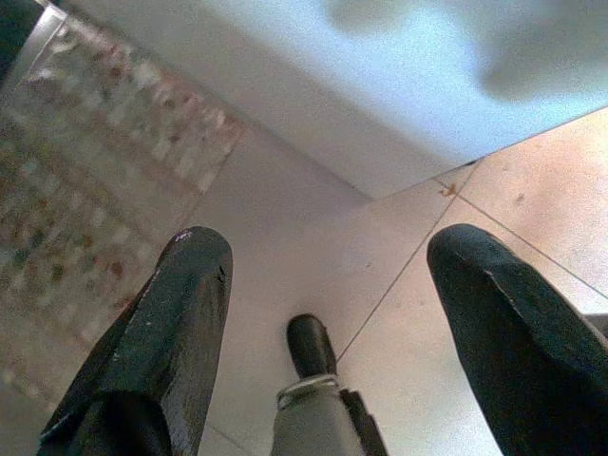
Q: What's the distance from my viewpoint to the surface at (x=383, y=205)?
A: 64.6 cm
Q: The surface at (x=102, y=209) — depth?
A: 66.1 cm
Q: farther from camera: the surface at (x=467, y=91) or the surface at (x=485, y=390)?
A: The surface at (x=467, y=91)
